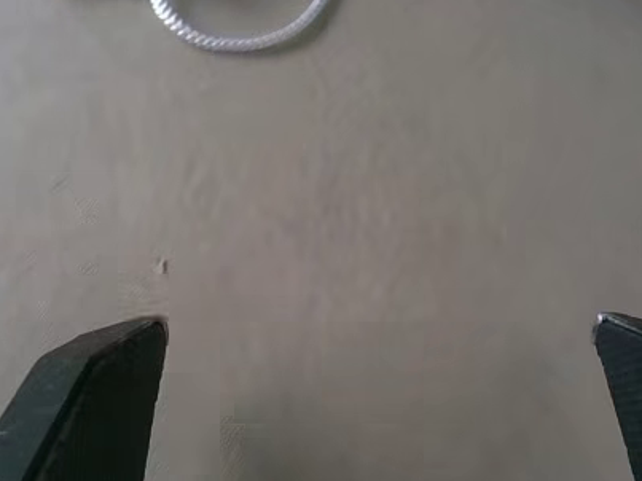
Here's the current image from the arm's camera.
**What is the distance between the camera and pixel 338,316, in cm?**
The depth is 12.4 centimetres.

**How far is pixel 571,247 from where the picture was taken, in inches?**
The camera is 5.3 inches from pixel 571,247.

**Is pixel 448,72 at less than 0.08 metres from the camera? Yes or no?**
no

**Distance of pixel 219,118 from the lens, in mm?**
Around 147 millimetres.

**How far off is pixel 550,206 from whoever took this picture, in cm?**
I'd say 13.9 centimetres.

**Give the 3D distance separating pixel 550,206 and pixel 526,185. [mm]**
Straight line: 7 millimetres.

